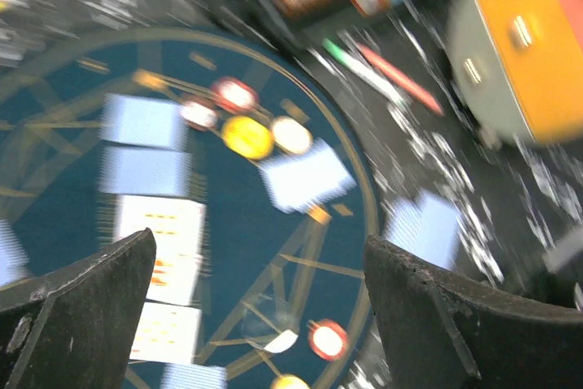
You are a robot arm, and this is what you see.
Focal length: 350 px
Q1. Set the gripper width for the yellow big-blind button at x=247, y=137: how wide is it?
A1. 2.0 inches

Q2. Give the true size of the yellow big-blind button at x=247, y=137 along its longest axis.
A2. 2.9 inches

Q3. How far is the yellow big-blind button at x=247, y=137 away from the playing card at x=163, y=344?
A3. 10.8 inches

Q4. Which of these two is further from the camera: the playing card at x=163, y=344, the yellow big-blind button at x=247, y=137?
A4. The yellow big-blind button

